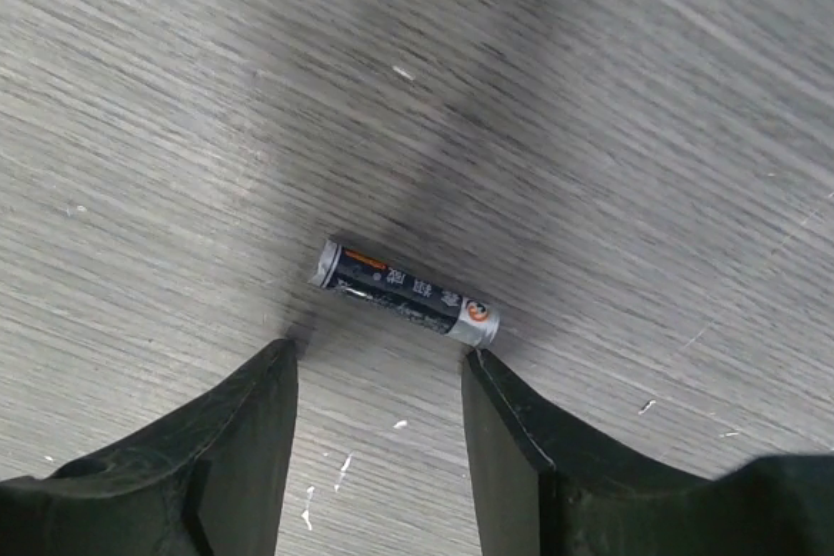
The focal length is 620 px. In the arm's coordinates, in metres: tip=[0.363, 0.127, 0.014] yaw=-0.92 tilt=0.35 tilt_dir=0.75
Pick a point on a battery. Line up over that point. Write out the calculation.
Battery: at (350, 273)
Going straight down, the gripper lands at: (378, 349)
Gap right in the picture: about -0.005 m
Gap up in the picture: about 0.023 m
Picture right, in the arm's axes = (cos(yaw), sin(yaw)) = (cos(-0.92), sin(-0.92)) = (0.606, -0.796)
Picture up, in the arm's axes = (-sin(yaw), cos(yaw)) = (0.796, 0.606)
Move = gap right * picture right + gap up * picture up = -0.005 * (0.606, -0.796) + 0.023 * (0.796, 0.606) = (0.015, 0.018) m
Goal = tip + move = (0.363, 0.127) + (0.015, 0.018) = (0.378, 0.145) m
Distance to move = sqrt(0.015^2 + 0.018^2) = 0.023 m
Already lined up (within 0.02 m)? 0.023 >= 0.02, so no
